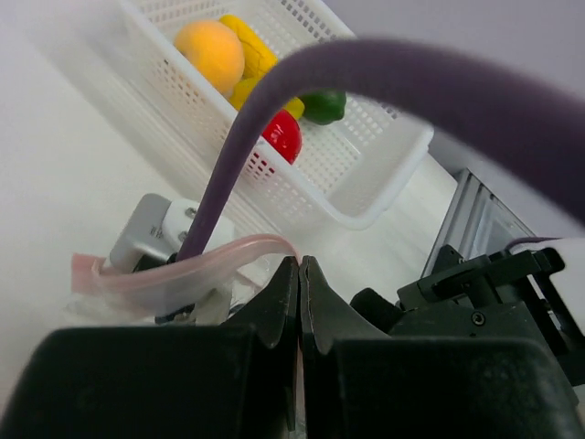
the camera and the zip strip at pixel (183, 273) less than 0.3 meters apart? (Y/N)
Answer: Y
In terms of distance to the camera, which is greater: the spot at (37, 311) or the spot at (266, 173)? Use a full sentence.
Answer: Of the spot at (37, 311) and the spot at (266, 173), the more remote from the camera is the spot at (266, 173).
I need to know which of the spot at (284, 191) and the spot at (545, 27) is farther from the camera. Use a full sentence.
Answer: Depth comparison of the spot at (284, 191) and the spot at (545, 27): the farther is the spot at (545, 27).
How much distance separates the camera from the spot at (69, 48)? No need to be exact. Use a full sentence.
Answer: The depth of the spot at (69, 48) is 0.38 meters.
Can you tell how far the spot at (424, 148) is from the camera? No need to be exact. Use a full sentence.
Answer: From the lens, the spot at (424, 148) is about 0.44 meters away.
What's the length of the vector from the zip strip at pixel (183, 273) to the spot at (69, 48)? No need to be exact. Use a full sentence.
Answer: Taking depth into account, the zip strip at pixel (183, 273) and the spot at (69, 48) are 0.39 meters apart.
Please report the distance between the lens and the spot at (16, 162). No need to be exact. Use a full sentence.
Answer: The spot at (16, 162) is at a depth of 0.31 meters.
Could you tell me how far apart the spot at (37, 311) and the spot at (266, 173) really are? No need to be exact. Use a full sentence.
Answer: The actual distance between the spot at (37, 311) and the spot at (266, 173) is close to 0.23 meters.
